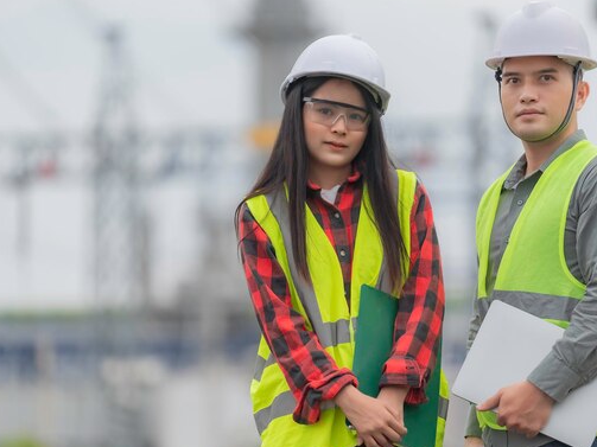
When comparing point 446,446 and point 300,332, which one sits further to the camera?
point 446,446

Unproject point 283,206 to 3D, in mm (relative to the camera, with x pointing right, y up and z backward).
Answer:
(-31, 34, -6011)

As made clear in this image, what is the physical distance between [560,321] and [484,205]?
66 centimetres

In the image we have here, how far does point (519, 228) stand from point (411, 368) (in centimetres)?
34

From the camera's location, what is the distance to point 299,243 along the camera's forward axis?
5.88m

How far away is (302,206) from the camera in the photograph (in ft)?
19.6

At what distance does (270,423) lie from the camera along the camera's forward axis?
5868 millimetres

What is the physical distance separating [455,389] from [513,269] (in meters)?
0.25

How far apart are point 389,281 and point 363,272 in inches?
2.4

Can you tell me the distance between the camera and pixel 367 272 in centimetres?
593

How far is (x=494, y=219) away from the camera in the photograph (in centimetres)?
589

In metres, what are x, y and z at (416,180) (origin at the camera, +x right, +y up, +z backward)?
(0.24, 0.09, -6.14)

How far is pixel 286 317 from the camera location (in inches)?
228

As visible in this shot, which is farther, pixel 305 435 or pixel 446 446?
pixel 446 446

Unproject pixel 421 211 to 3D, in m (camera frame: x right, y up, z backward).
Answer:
(0.25, 0.02, -6.07)

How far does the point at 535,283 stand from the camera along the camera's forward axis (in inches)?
218

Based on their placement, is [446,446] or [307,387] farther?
[446,446]

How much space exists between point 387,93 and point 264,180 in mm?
328

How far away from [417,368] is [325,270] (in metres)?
0.31

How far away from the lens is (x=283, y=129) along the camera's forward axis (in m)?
6.15

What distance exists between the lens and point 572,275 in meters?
5.44
